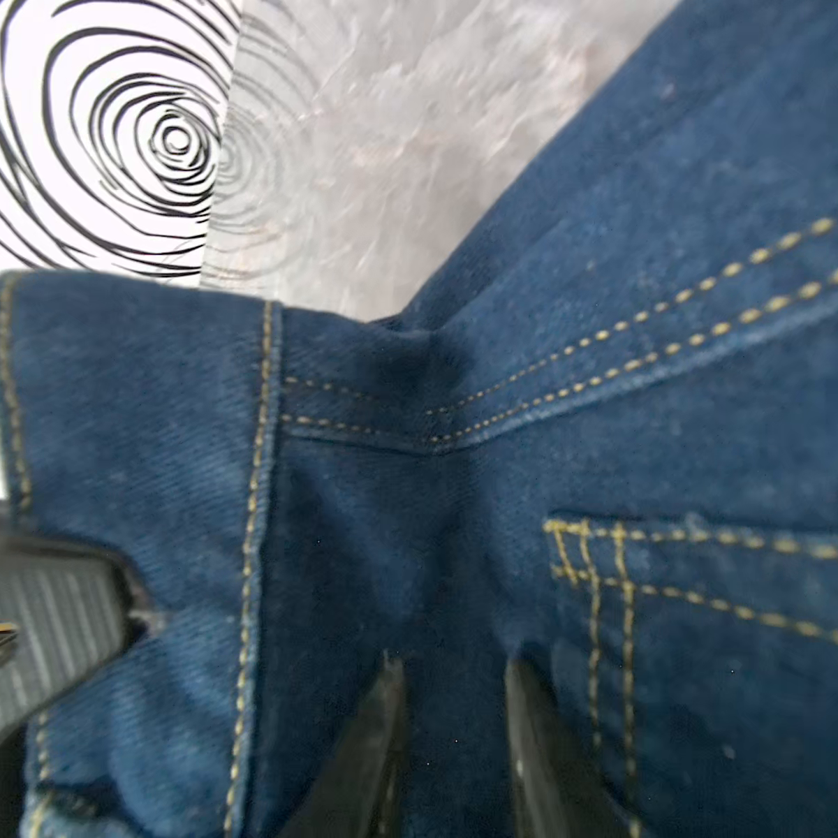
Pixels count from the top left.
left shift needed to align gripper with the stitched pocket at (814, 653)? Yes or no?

No.

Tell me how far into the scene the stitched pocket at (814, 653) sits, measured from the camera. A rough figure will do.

54 millimeters.

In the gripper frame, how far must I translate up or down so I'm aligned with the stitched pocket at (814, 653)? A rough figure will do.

41 millimeters up.

